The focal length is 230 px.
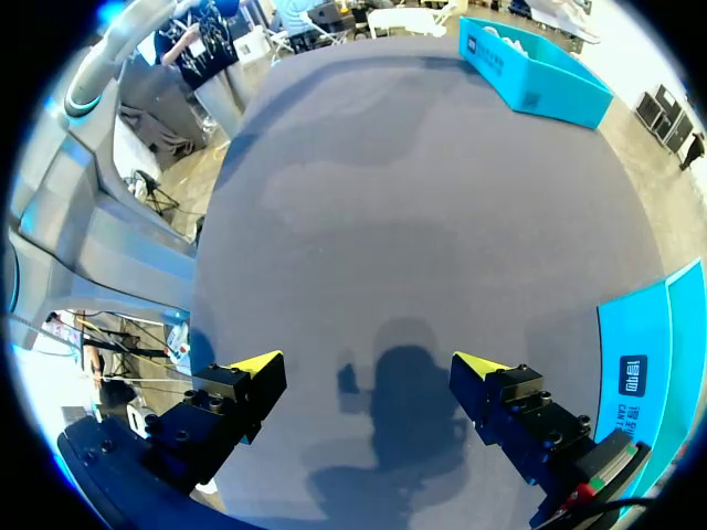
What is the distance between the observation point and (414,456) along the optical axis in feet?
0.68

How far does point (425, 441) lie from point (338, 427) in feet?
0.34

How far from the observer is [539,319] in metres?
0.23

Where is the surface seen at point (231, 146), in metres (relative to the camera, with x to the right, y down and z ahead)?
(-0.326, -0.296, 0.421)

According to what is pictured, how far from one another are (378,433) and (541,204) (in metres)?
0.39

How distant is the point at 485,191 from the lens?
28.8cm

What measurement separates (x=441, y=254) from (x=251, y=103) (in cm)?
67.1

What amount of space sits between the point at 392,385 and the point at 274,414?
16.3 cm

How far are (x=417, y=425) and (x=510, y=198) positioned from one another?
0.33 metres

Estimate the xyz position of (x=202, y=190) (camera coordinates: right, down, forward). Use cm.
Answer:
(-141.3, -68.9, 151.7)

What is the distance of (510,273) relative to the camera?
25.2 cm

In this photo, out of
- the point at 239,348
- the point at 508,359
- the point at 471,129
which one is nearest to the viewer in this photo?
the point at 508,359

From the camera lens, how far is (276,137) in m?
0.39

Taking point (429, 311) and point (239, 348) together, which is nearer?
point (429, 311)

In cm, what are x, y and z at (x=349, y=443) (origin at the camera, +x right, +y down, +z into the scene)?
(-2.3, 20.8, 22.5)

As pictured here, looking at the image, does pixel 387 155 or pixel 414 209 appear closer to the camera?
pixel 414 209

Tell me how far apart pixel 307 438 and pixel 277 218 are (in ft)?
1.03

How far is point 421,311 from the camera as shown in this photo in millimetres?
258

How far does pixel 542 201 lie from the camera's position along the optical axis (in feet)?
0.88

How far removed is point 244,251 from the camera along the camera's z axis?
0.32 metres

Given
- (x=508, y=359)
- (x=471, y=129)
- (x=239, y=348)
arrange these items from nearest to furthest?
(x=508, y=359), (x=239, y=348), (x=471, y=129)

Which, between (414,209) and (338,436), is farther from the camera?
(414,209)

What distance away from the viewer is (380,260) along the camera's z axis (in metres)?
0.28
